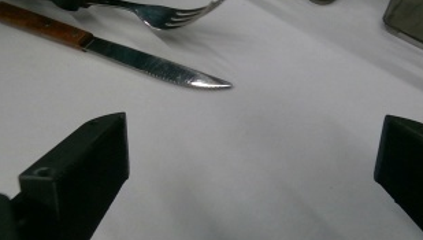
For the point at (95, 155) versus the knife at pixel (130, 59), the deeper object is the knife at pixel (130, 59).
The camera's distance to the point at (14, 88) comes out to 19.5 cm.
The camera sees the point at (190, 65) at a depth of 18.7 cm.
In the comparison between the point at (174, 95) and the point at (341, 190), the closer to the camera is the point at (341, 190).
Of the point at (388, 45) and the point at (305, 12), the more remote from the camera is the point at (305, 12).
